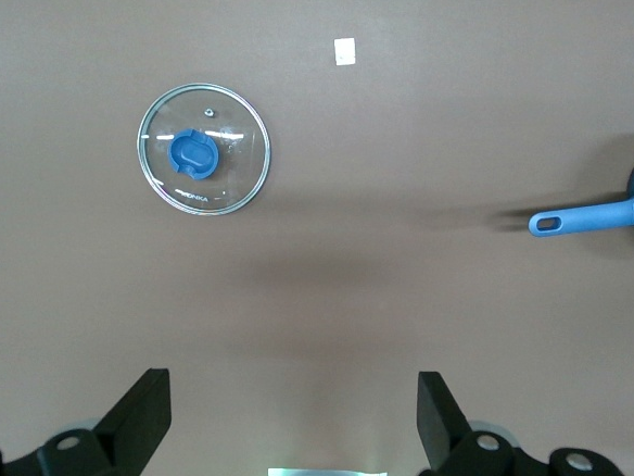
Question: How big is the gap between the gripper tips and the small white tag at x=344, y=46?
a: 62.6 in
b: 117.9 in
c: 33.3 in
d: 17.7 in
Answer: d

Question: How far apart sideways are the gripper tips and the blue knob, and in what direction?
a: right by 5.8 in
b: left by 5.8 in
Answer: b

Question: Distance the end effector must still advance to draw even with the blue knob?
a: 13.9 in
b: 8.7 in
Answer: a

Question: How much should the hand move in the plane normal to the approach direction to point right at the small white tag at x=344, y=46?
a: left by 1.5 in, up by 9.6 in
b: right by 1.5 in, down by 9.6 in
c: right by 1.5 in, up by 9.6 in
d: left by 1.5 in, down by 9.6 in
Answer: c

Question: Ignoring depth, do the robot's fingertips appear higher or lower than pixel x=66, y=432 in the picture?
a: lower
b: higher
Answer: b

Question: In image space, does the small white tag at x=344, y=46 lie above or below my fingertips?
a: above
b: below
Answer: a

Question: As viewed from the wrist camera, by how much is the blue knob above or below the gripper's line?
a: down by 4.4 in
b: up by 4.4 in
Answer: b

